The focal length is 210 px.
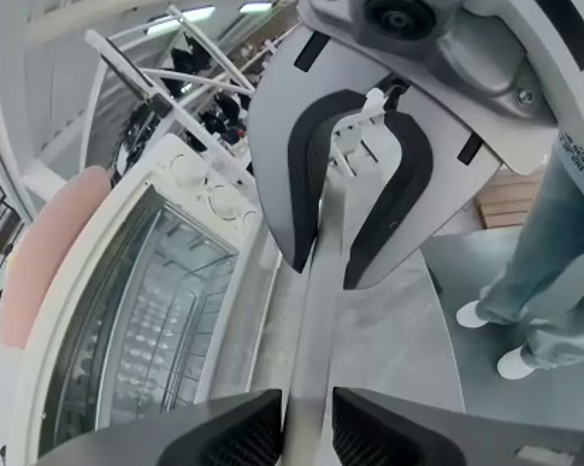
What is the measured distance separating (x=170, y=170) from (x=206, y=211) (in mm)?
69

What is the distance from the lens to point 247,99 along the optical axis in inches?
58.12

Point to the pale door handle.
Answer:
[316, 320]

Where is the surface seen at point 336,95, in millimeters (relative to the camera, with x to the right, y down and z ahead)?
(16, -53, 77)

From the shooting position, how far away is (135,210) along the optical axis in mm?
225

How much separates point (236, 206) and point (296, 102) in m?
0.255

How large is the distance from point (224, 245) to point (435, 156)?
11.34 inches

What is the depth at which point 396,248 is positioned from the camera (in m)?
0.098

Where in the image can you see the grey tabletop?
(406, 343)

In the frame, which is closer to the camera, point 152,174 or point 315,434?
point 315,434

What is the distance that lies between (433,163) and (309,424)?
13.3cm

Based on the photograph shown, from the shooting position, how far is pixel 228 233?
306 millimetres

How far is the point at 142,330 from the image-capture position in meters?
0.353

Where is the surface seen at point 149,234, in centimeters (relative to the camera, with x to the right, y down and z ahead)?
(-17.2, -0.4, 24.0)

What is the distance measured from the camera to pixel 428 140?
0.237 feet

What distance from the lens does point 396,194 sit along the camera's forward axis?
0.095 meters

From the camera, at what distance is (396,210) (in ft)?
0.303

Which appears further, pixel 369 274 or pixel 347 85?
pixel 369 274

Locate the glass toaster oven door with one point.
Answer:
(136,329)

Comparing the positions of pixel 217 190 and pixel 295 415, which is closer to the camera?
pixel 295 415
